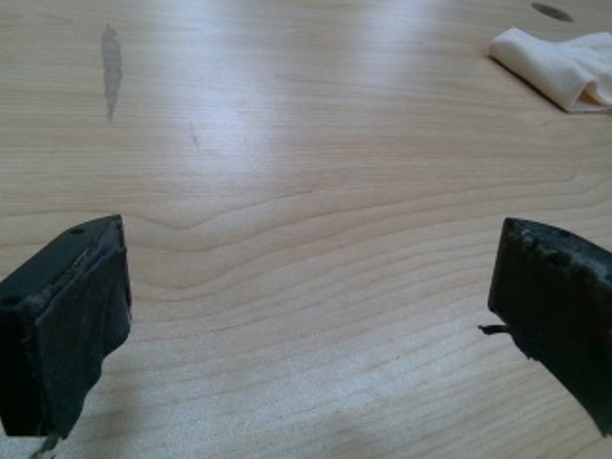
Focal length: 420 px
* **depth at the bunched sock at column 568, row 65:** 30.2 centimetres
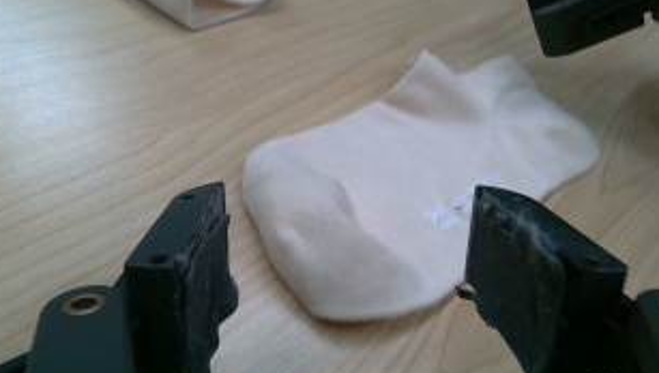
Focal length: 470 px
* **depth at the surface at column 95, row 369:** 5.4 centimetres
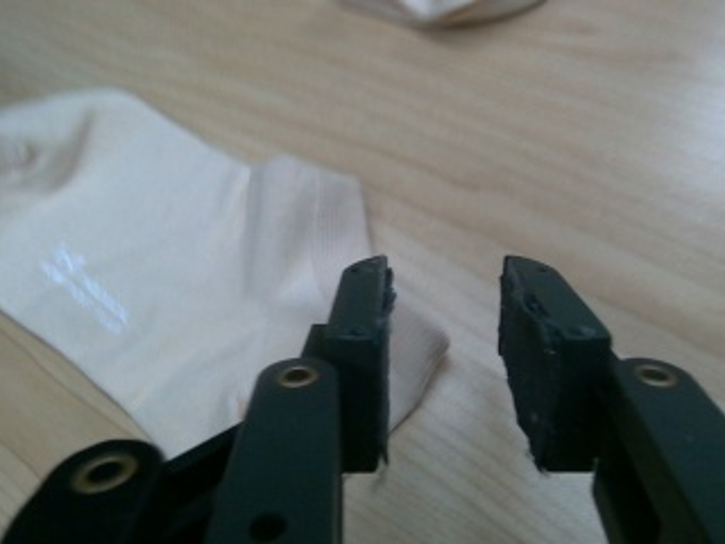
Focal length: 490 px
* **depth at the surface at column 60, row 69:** 22.1 centimetres
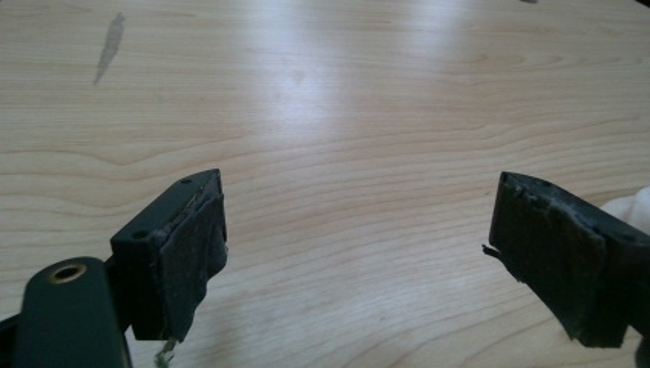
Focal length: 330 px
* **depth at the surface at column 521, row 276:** 8.6 centimetres
